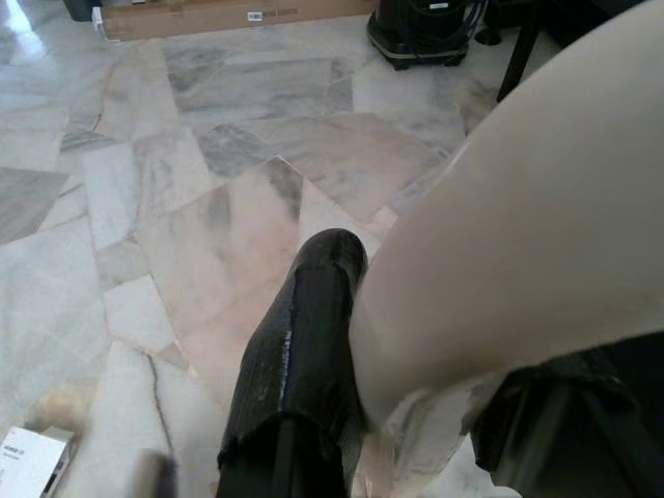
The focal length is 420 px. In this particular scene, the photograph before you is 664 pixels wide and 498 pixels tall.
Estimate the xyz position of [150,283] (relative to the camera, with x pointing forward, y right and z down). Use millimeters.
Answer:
(872, -382, 82)

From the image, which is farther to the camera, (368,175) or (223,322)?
(368,175)

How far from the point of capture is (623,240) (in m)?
0.054

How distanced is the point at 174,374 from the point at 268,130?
26.45 inches

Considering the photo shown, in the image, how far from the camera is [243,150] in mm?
1093

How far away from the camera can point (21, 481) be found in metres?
0.634

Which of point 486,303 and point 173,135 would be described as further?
point 173,135

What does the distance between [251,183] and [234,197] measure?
0.189 feet

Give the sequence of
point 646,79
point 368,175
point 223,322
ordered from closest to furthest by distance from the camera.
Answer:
point 646,79 < point 223,322 < point 368,175

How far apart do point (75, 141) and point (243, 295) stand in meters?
0.702

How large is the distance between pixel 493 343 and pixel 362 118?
3.765 feet

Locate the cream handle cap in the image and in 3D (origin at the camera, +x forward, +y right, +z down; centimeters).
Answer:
(519, 239), at (6.1, 2.7, -0.1)

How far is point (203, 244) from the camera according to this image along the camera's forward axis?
0.926 m

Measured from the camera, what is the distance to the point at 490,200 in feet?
0.209

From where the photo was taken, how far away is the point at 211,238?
93.5 centimetres

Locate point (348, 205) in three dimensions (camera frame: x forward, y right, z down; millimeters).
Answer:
(977, 33, -90)

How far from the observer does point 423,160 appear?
105.8 centimetres

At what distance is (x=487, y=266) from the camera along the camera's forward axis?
0.213 feet
